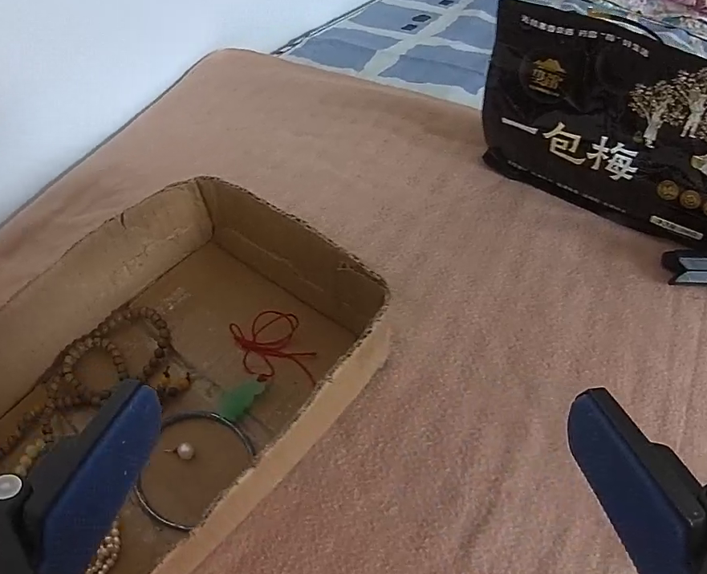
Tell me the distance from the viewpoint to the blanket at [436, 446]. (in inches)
Around 9.9 inches
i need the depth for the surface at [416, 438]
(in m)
Around 0.256 meters
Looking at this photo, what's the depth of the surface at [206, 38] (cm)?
Around 51.6 centimeters
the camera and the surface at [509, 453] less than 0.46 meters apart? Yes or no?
Yes
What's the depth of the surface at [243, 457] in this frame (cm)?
Around 24.6 centimeters
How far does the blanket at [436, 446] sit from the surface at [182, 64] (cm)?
Around 48.8 centimeters
